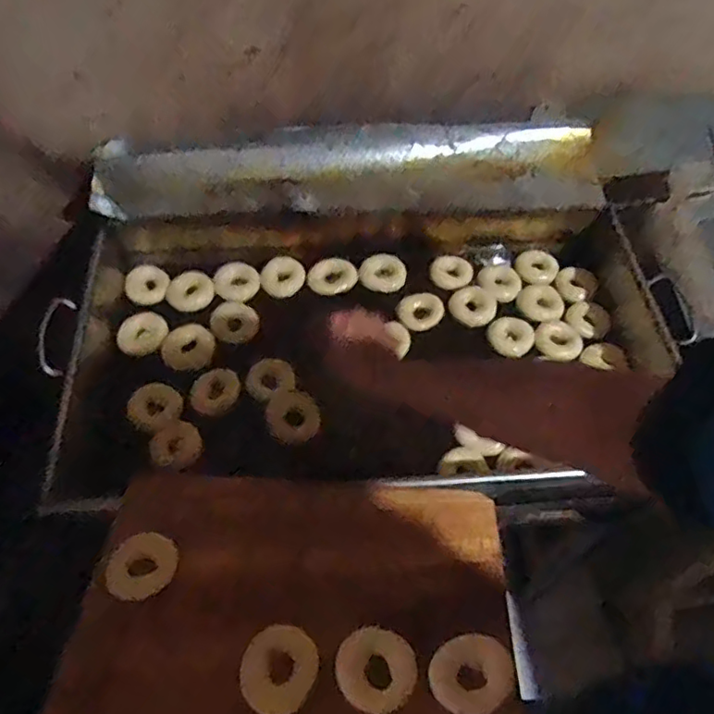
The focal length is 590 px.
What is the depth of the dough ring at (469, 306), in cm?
99.5
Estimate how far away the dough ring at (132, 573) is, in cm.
61.1
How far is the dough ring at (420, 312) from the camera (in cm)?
98.7
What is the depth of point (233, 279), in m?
0.97
